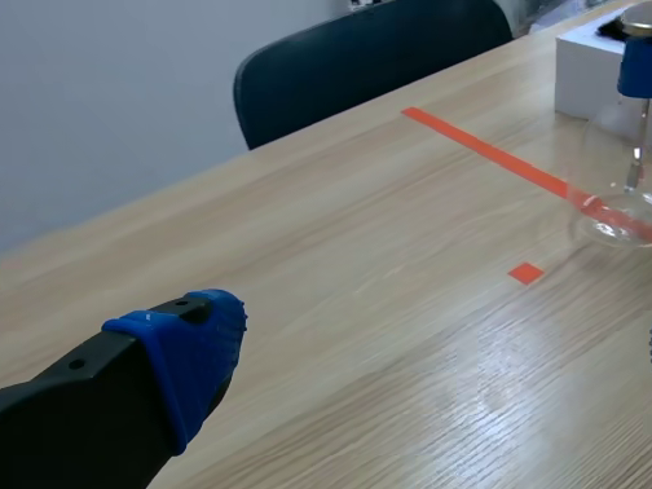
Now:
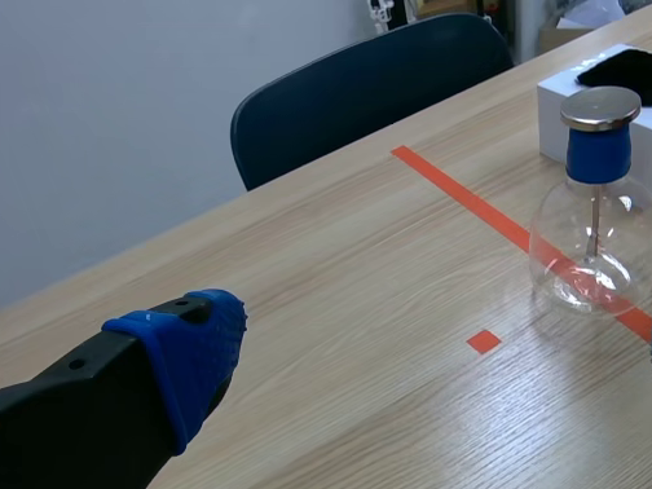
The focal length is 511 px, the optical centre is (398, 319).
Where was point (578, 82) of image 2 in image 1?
[600, 33]
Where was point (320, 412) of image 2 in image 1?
[360, 343]
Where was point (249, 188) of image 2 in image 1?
[251, 146]
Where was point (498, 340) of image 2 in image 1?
[541, 271]
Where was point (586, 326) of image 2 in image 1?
[628, 256]
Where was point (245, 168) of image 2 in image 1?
[247, 127]
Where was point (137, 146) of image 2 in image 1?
[111, 132]
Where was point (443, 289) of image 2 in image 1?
[475, 228]
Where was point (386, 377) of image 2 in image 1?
[427, 309]
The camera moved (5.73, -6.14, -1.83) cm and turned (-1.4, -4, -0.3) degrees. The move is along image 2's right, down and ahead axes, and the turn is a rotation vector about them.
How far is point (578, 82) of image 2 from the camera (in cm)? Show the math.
In image 1: (600, 33)
Lens distortion: small
With the camera's turn undone = (600, 33) rotated by (1.4, 4, 0.3) degrees = (647, 8)
Parallax in y = 8 - 82 = -74 px
Pixels from centre = 8 - 319 = -311 px
Depth = (focal length × move down - pixels from centre × move ahead) / parallax = (511 × (-6.14) - (-311) × (-1.83)) / (-74) = (-3137.54 - 569.13) / (-74) = -3706.67 / (-74) = 50.1 cm
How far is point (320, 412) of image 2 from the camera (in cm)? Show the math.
In image 1: (360, 343)
Lens distortion: small
With the camera's turn undone = (360, 343) rotated by (1.4, 4, 0.3) degrees = (396, 330)
Parallax in y = 330 - 412 = -82 px
Pixels from centre = 330 - 319 = 11 px
Depth = (focal length × move down - pixels from centre × move ahead) / parallax = (511 × (-6.14) - 11 × (-1.83)) / (-82) = (-3137.54 - (-20.13)) / (-82) = -3117.41 / (-82) = 38.0 cm
